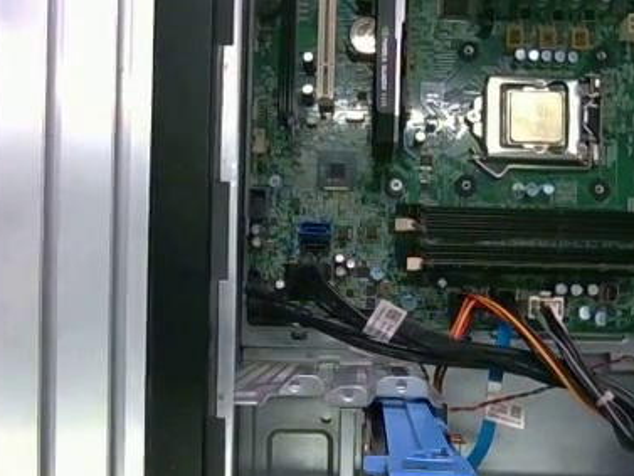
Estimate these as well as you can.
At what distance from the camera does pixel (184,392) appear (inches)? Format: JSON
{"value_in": 8.3}
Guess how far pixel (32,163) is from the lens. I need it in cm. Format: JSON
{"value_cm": 40.6}
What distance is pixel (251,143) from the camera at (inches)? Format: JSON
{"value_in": 14.8}
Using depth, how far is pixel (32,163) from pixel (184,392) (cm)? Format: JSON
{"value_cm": 24.7}
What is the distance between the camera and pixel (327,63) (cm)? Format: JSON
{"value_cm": 36.7}
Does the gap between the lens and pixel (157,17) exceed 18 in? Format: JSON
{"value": false}
